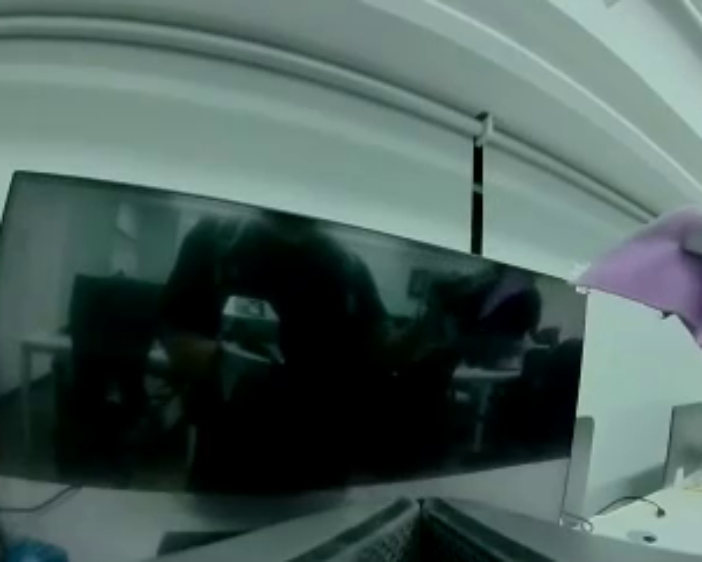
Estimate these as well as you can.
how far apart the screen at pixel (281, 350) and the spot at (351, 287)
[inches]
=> 3.2 inches
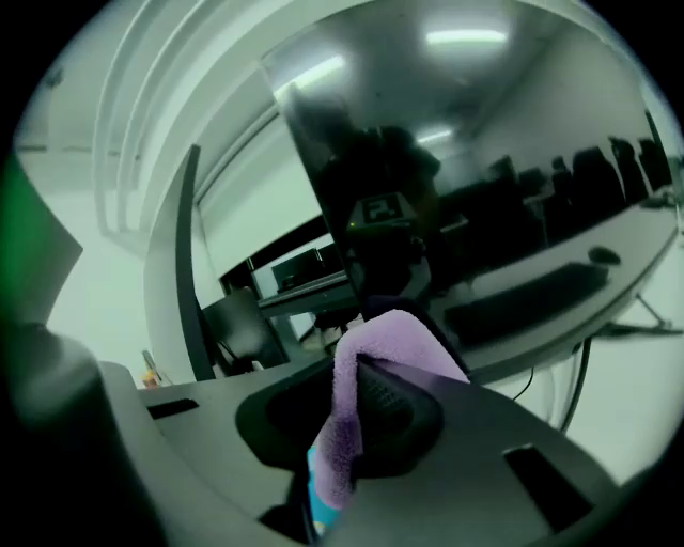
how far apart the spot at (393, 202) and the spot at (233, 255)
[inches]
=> 36.4 inches
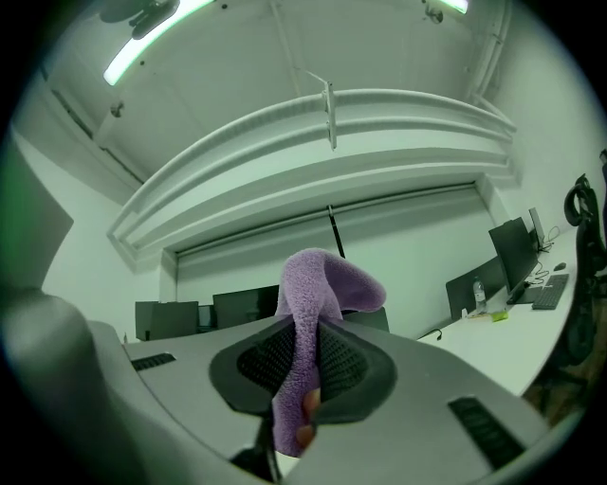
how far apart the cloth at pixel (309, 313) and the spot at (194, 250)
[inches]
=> 68.4 inches
